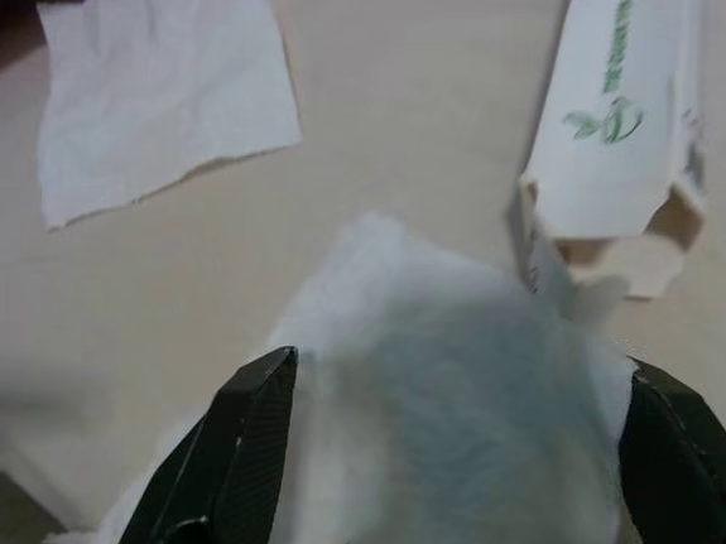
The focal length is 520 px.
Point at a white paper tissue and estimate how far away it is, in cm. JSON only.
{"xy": [458, 415], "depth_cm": 11.5}
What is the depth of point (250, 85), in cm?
17.8
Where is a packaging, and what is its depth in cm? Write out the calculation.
Location: (610, 183)
Edge pixels: (533, 148), (700, 148)
Size in the image = 700 - 533 = 167 px
Real size ~ 3.7 cm
Depth = focal length * real size / size in the image = 520 * 3.7 / 167 = 11.5 cm
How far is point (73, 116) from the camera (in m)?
0.19
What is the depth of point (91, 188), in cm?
17.3
